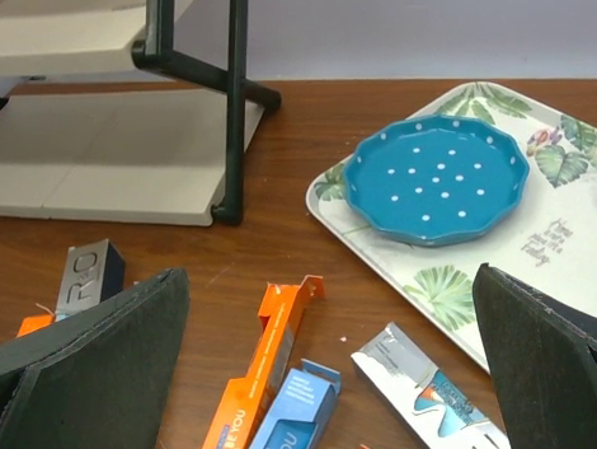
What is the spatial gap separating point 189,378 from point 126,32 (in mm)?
313

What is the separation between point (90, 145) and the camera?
2.337ft

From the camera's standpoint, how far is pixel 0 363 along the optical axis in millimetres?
82

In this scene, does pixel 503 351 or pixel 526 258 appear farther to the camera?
pixel 526 258

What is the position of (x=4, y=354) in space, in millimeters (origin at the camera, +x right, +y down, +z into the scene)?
(-50, 22, 88)

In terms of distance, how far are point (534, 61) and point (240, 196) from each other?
17.48 inches

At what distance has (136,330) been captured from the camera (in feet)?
0.38

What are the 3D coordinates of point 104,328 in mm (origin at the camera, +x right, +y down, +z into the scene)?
(-38, 20, 100)

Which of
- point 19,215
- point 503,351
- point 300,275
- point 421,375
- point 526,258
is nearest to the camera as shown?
point 503,351

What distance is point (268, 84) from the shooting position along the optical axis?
30.27 inches

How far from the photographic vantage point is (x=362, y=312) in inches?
18.56

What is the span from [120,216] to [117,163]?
0.09 m

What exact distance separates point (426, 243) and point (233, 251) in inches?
8.28

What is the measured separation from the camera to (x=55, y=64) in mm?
450

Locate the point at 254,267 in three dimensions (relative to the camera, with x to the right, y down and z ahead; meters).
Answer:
(-0.045, 0.046, 0.535)

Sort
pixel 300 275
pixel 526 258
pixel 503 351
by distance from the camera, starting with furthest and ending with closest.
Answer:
pixel 300 275 > pixel 526 258 > pixel 503 351

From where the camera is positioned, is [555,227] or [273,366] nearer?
[273,366]

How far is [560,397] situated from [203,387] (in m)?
0.41

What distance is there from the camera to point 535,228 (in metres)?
0.48

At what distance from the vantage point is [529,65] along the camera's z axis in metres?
0.67

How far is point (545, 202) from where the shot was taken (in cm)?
49.7

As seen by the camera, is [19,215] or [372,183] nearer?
[372,183]

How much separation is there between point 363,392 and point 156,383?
1.062 ft
